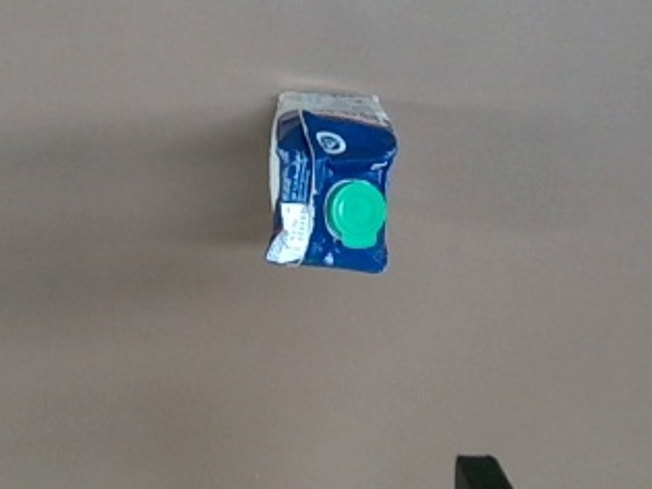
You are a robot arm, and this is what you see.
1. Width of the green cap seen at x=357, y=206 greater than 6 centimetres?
no
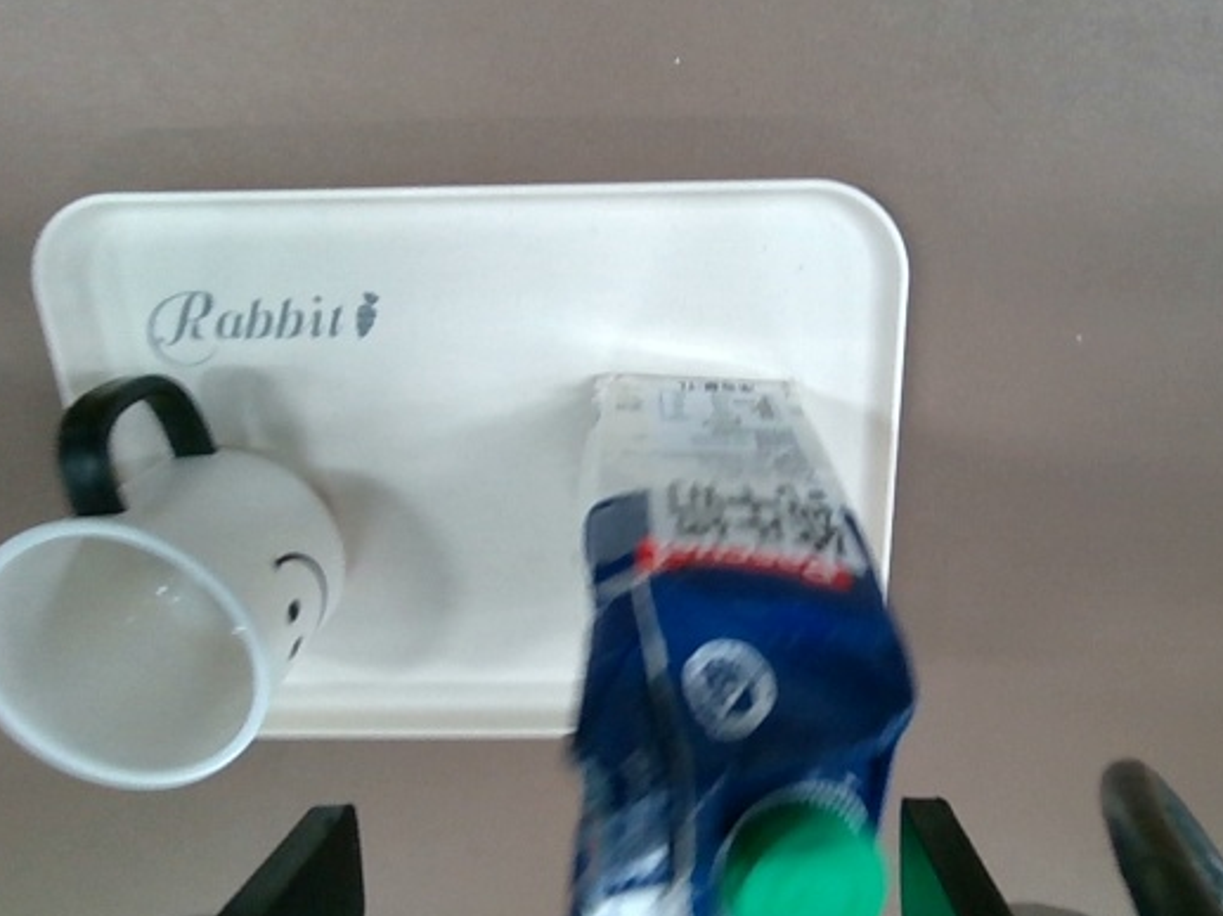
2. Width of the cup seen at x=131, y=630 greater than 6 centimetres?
yes
